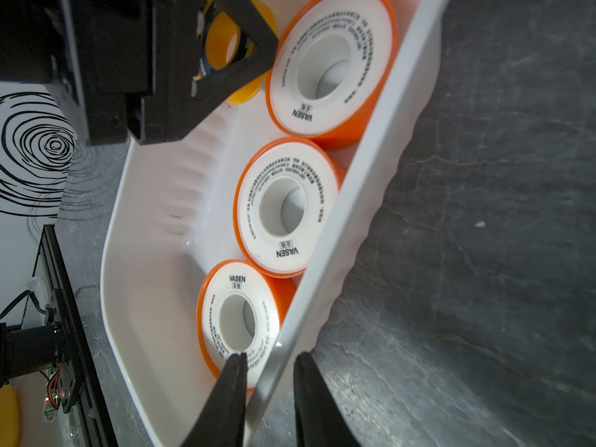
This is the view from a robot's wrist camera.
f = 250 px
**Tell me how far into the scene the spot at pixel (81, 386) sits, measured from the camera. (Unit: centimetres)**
32.8

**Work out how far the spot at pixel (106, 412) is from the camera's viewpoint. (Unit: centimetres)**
28.9

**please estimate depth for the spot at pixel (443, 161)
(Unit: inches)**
4.9

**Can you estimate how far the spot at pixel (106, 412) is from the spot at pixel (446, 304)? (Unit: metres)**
0.398

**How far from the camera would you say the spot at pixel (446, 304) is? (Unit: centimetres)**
11.9

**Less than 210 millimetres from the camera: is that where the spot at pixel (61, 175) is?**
nope

